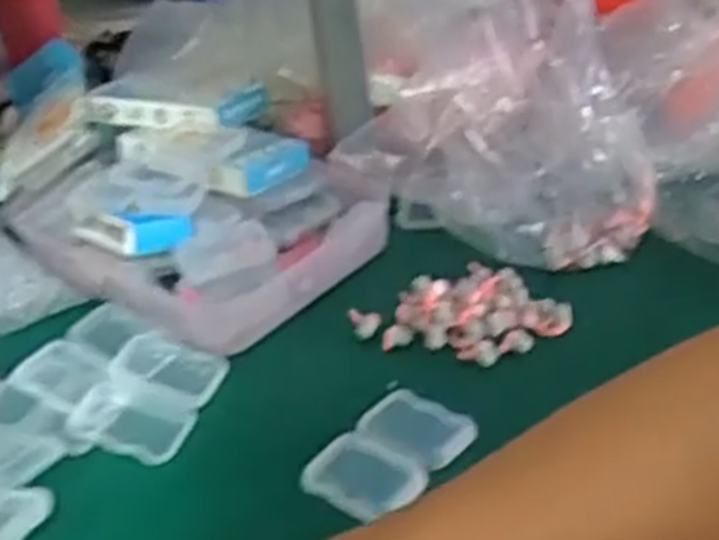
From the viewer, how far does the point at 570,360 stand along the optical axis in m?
0.576

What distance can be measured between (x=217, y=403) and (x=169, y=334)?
66 millimetres

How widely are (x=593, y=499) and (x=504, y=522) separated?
3.0cm

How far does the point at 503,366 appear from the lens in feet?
1.899

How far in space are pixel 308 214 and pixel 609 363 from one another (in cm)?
23.1

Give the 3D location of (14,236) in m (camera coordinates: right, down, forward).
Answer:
(-0.219, -0.023, 0.709)

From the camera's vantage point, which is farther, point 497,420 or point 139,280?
point 139,280

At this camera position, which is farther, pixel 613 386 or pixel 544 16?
pixel 544 16

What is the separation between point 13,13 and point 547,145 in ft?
2.677

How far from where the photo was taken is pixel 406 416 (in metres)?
0.550

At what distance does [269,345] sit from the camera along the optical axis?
2.025 feet

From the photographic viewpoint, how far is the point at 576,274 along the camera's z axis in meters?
0.635

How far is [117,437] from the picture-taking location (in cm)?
56.3

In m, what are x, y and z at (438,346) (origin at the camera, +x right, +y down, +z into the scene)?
(0.047, 0.044, 0.599)

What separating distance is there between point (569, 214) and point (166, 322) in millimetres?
256

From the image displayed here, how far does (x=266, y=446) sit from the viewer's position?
0.554m

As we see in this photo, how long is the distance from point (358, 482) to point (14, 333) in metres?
0.261

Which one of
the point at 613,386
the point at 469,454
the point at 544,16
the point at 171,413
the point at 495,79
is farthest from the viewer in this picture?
the point at 495,79

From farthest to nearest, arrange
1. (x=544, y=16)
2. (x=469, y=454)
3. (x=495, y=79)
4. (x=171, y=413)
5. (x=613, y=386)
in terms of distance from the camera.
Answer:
(x=495, y=79) > (x=544, y=16) > (x=171, y=413) > (x=469, y=454) > (x=613, y=386)

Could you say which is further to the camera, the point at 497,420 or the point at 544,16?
the point at 544,16

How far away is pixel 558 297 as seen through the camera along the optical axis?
611 millimetres

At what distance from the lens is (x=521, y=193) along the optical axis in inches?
27.37

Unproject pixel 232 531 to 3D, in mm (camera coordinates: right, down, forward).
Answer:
(-58, 125, 522)
